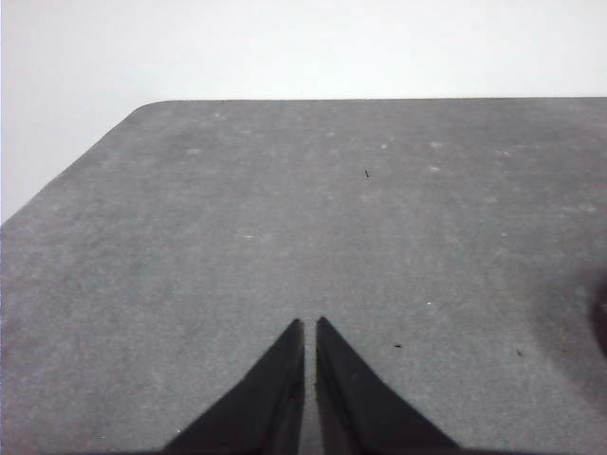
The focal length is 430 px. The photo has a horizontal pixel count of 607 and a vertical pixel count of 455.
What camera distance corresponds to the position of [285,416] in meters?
0.087

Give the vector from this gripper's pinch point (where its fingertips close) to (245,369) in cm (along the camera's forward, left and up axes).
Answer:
(13.3, 4.0, -5.4)

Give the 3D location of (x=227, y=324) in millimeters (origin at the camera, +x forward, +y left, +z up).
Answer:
(287, 56, -64)

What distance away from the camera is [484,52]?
66.5 centimetres

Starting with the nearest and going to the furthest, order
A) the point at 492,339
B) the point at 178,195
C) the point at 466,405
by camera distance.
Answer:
the point at 466,405 < the point at 492,339 < the point at 178,195

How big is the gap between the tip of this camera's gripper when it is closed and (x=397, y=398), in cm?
4.5

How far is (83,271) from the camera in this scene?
33.7cm

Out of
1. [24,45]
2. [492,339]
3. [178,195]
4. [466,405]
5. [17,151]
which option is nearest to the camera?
[466,405]

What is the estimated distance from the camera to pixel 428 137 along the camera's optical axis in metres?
0.560

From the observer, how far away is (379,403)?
78 millimetres

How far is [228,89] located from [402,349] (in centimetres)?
55.6

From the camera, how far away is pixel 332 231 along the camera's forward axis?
1.243 ft

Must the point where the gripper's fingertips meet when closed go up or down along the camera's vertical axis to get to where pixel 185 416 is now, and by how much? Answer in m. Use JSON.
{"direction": "down", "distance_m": 0.071}

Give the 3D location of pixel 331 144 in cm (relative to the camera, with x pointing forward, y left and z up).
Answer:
(54.6, -2.6, 10.6)

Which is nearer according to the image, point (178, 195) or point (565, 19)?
point (178, 195)

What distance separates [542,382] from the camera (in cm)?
24.5

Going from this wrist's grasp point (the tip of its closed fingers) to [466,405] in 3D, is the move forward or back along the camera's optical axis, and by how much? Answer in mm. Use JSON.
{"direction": "forward", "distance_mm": 111}

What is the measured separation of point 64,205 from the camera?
16.75 inches

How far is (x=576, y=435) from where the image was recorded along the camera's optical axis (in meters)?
0.218

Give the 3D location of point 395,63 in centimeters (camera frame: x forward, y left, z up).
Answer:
(67.3, -13.3, 25.7)

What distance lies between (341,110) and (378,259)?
377 millimetres

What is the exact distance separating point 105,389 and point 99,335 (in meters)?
0.046

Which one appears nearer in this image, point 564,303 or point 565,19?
point 564,303

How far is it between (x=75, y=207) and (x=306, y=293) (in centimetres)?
26.0

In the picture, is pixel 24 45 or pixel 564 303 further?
pixel 24 45

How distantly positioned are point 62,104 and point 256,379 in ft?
2.518

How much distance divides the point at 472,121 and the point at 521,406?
464mm
